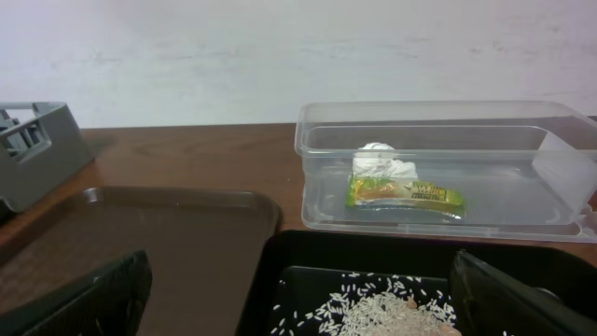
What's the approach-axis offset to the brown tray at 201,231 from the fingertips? 21.8 centimeters.
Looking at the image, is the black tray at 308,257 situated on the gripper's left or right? Right.
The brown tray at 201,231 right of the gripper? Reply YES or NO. NO.
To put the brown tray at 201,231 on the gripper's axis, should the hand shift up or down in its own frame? Down.
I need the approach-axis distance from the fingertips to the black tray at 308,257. 16.2 centimeters.
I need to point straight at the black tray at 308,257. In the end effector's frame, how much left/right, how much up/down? 1.1 centimeters to the right, 13.3 centimeters down.
